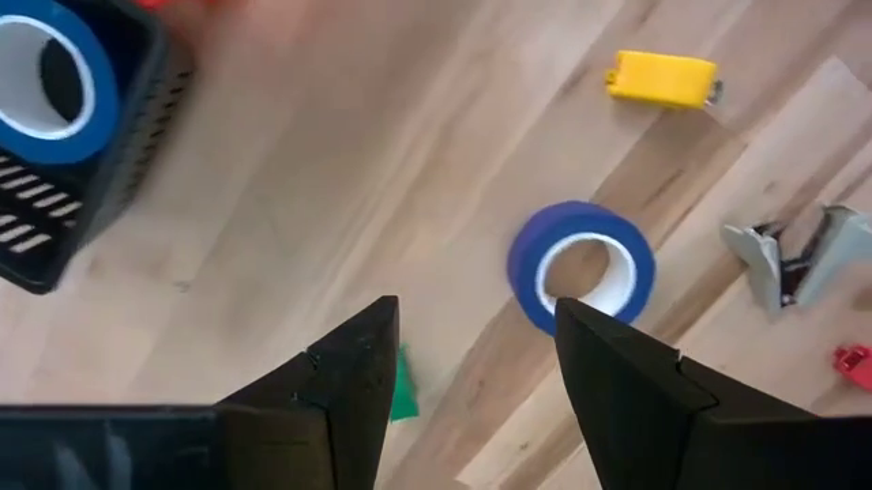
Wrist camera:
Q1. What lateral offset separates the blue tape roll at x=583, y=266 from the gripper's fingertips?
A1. right by 2.4 inches

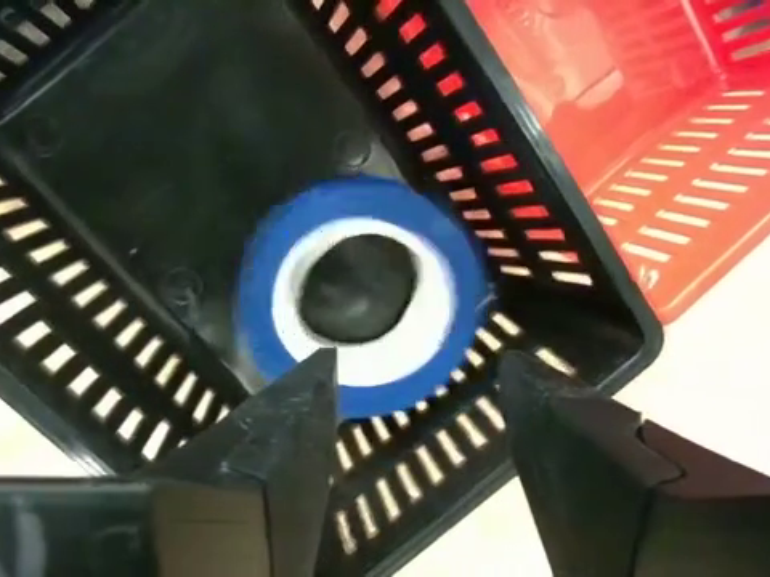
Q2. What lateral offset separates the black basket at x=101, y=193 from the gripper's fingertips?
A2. left by 3.3 inches

